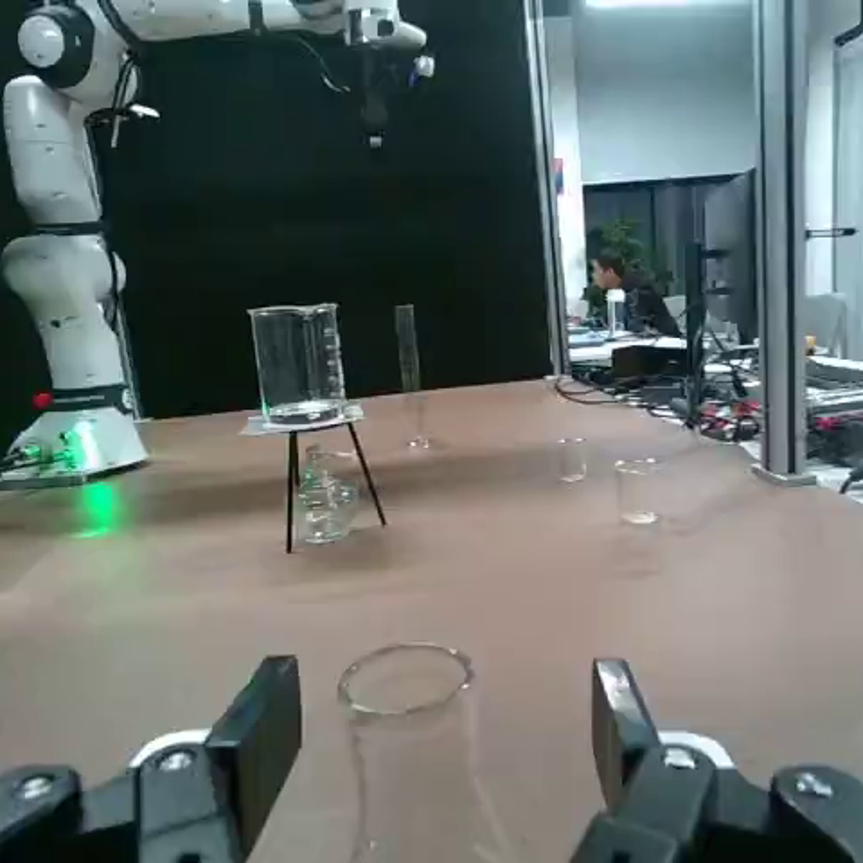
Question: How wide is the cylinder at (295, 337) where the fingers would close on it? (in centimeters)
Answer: 8.4 cm

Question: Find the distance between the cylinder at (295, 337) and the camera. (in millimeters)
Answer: 712 mm

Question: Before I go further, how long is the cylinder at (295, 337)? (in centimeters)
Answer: 12.0 cm

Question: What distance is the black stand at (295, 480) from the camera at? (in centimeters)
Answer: 75.1 cm

